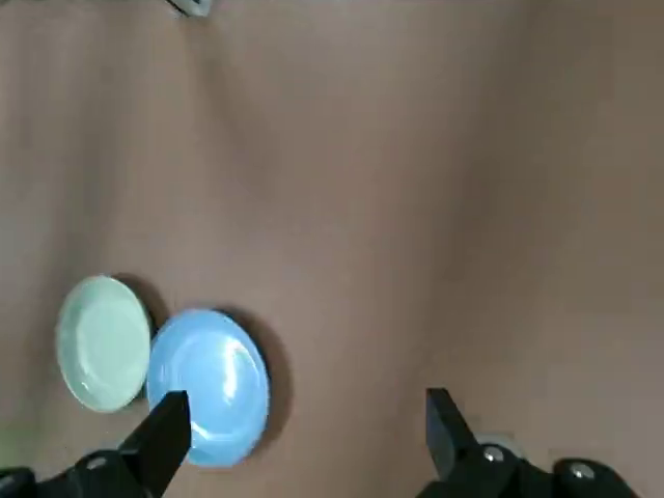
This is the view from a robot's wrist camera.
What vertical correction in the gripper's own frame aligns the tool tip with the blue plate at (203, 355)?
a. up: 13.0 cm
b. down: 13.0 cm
b.
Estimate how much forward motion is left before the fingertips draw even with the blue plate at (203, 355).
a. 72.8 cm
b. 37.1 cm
b.
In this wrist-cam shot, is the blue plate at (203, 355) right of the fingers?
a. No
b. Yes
a.
